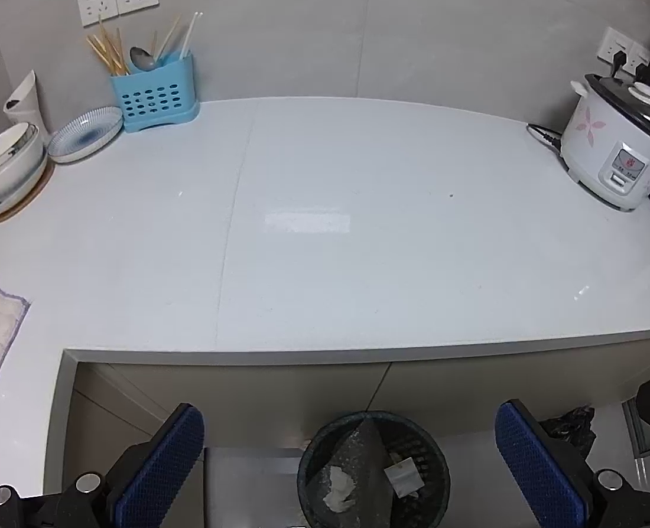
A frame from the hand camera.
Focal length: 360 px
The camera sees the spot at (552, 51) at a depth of 566 millimeters.
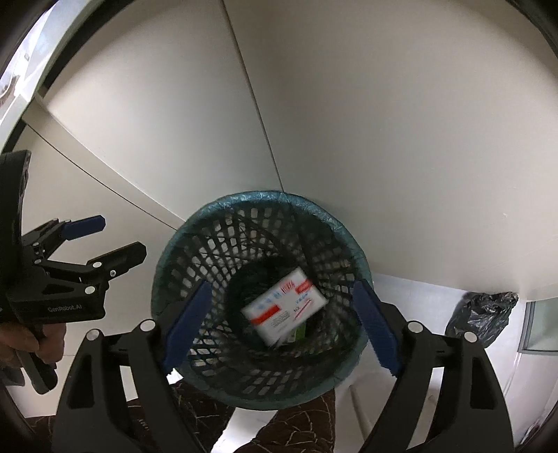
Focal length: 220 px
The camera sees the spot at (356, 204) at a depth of 245 millimeters.
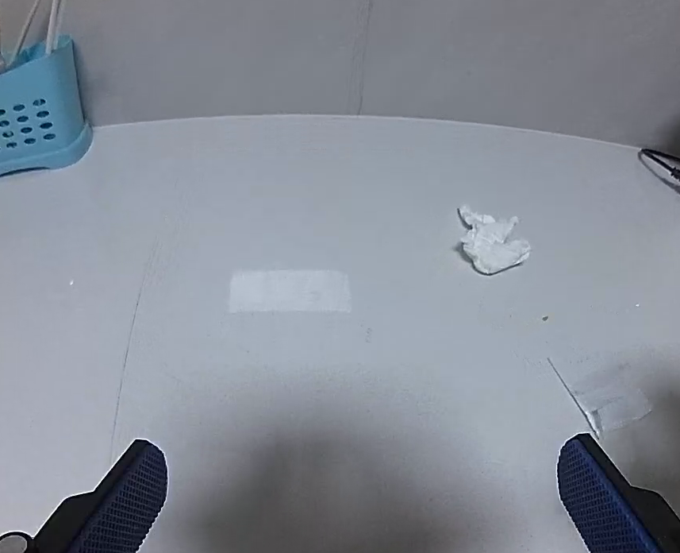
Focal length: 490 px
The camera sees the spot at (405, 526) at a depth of 251 millimeters.
